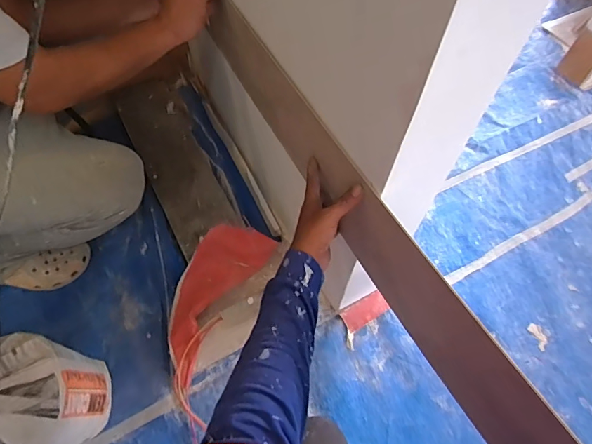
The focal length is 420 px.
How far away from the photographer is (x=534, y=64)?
1404 mm

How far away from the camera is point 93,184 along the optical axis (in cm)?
71.3

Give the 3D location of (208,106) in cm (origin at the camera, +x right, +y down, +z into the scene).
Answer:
(-25.5, -34.4, 121.3)

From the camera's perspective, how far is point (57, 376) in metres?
0.728

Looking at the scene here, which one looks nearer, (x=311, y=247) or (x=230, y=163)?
(x=311, y=247)

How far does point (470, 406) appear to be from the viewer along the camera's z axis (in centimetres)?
56.4

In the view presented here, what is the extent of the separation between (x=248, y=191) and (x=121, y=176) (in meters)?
0.412

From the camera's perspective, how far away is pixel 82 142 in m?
0.707

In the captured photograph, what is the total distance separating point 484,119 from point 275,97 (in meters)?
0.815

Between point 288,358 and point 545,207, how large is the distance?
941 mm

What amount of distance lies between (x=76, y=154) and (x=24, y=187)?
0.305 ft

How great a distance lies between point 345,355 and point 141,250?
532 millimetres

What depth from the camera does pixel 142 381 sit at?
2.886 feet

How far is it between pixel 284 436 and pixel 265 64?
53.7cm

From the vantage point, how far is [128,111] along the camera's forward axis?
1.188 m

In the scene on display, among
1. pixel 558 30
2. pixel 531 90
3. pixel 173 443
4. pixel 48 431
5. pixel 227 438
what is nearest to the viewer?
pixel 227 438

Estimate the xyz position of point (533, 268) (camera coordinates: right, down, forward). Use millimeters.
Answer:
(576, 108, 1025)

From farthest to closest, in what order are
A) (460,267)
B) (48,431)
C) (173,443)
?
(460,267) → (173,443) → (48,431)

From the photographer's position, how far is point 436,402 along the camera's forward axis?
881 millimetres

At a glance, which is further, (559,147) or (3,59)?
(559,147)

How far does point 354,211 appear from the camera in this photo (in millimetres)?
614

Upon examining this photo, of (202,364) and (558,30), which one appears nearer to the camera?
(202,364)

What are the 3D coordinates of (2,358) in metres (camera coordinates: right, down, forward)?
(-0.474, 0.217, 0.703)
